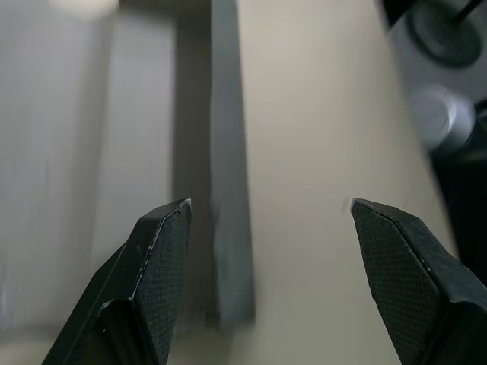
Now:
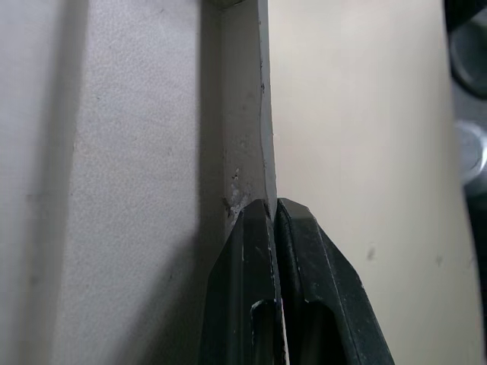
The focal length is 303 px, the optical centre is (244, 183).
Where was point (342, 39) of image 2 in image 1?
[289, 38]
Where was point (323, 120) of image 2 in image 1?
[283, 110]
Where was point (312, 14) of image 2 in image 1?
[259, 21]
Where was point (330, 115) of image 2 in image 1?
[289, 105]
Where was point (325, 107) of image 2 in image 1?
[283, 98]
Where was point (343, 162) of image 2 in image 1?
[307, 142]
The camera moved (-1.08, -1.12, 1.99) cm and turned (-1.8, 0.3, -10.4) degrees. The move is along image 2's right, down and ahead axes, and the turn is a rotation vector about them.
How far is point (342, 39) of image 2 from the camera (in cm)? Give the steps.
In image 1: (289, 38)
Lens distortion: small
Corrected for the turn = (289, 38) rotated by (1.8, -0.3, 10.4) degrees = (315, 37)
Parallax in x = 315 - 342 = -27 px
Pixels from centre = 315 - 244 = 71 px
Depth = (focal length × move right - pixels from centre × move ahead) / parallax = (303 × (-1.08) - 71 × 1.99) / (-27) = (-327.24 - 141.29) / (-27) = -468.53 / (-27) = 17.4 cm
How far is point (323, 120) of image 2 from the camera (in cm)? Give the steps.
In image 1: (283, 110)
Lens distortion: small
Corrected for the turn = (283, 110) rotated by (1.8, -0.3, 10.4) degrees = (295, 108)
Parallax in x = 295 - 323 = -28 px
Pixels from centre = 295 - 244 = 51 px
Depth = (focal length × move right - pixels from centre × move ahead) / parallax = (303 × (-1.08) - 51 × 1.99) / (-28) = (-327.24 - 101.49) / (-28) = -428.73 / (-28) = 15.3 cm
